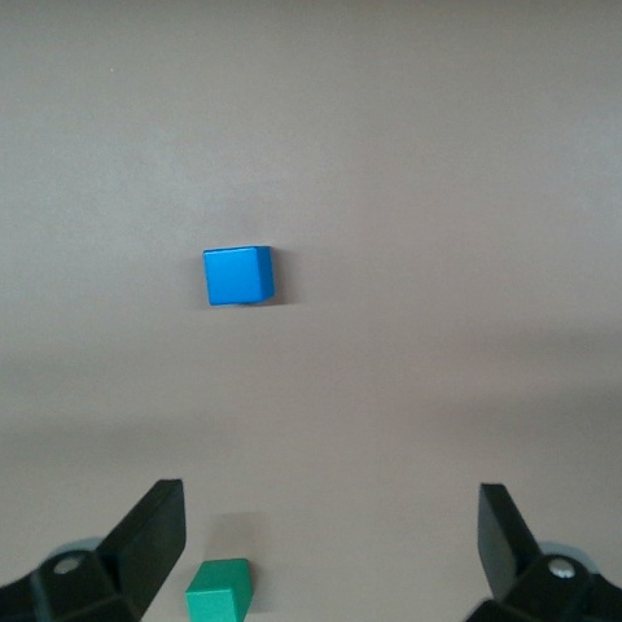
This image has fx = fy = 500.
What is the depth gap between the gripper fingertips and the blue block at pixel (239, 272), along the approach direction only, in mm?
293
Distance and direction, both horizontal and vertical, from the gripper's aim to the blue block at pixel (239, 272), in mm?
left: 103 / up: 62
